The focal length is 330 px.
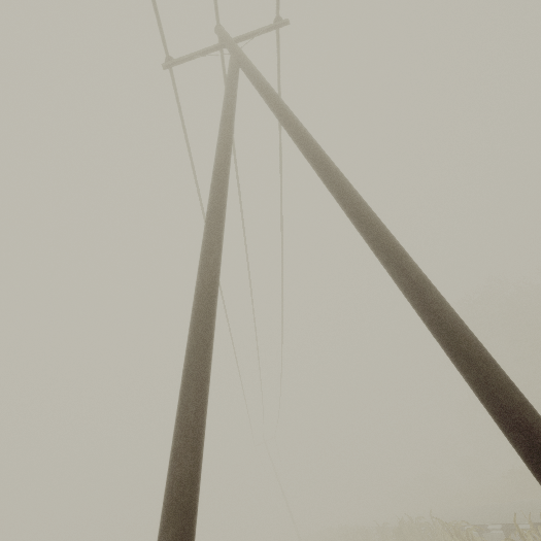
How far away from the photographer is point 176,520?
217 centimetres

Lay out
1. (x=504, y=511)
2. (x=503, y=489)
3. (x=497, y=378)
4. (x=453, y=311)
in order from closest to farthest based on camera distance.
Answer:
1. (x=497, y=378)
2. (x=453, y=311)
3. (x=504, y=511)
4. (x=503, y=489)

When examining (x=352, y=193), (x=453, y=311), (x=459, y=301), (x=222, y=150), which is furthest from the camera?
(x=459, y=301)

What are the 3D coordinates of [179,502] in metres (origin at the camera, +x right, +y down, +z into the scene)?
(-0.65, 1.64, 2.24)

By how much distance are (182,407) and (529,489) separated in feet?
110

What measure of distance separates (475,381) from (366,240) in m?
1.62

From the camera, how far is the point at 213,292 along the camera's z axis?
3.34 meters

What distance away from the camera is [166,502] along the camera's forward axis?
226cm

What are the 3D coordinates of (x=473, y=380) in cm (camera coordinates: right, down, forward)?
(151, 83, 247)

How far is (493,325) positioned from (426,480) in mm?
29143

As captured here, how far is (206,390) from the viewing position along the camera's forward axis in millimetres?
2783

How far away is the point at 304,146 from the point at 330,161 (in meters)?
0.51

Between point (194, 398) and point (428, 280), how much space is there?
7.45 ft

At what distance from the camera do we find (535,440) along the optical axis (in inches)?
84.1

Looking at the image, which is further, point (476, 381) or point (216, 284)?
point (216, 284)

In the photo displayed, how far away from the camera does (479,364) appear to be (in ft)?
8.09

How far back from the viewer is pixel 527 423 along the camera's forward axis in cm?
220

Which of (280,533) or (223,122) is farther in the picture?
(280,533)

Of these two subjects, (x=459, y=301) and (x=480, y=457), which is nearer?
(x=459, y=301)

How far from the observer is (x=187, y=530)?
217cm
